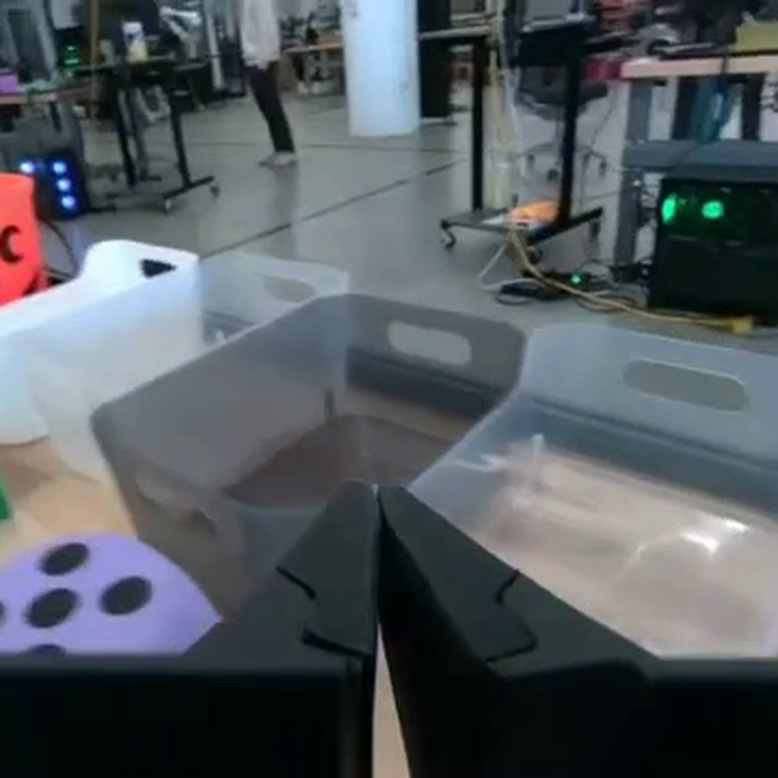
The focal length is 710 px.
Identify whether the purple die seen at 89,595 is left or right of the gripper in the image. left
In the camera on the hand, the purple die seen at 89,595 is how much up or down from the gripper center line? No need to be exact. down 8 cm
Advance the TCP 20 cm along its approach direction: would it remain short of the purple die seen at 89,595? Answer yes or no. no
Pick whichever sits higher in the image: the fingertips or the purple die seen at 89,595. the fingertips
